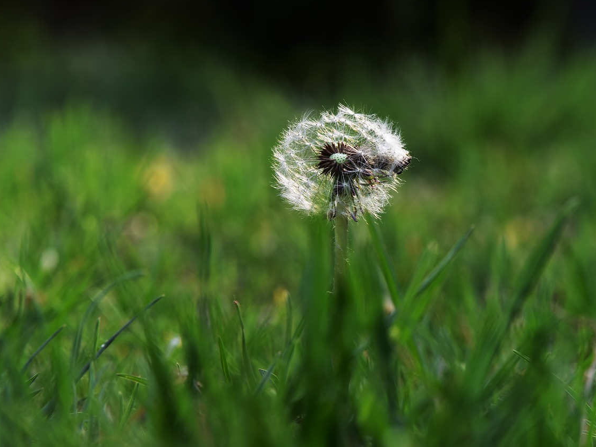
### What is the true 3D distance from the dandelion seed located at x=339, y=164 to the green stem located at x=340, y=254?
1 in.

### Please give distance of the surface at x=312, y=349 from the blade of grass located at x=517, y=302.
4 in.

### hey which is further back, the dandelion seed located at x=339, y=164 or the surface at x=443, y=348
The surface at x=443, y=348.

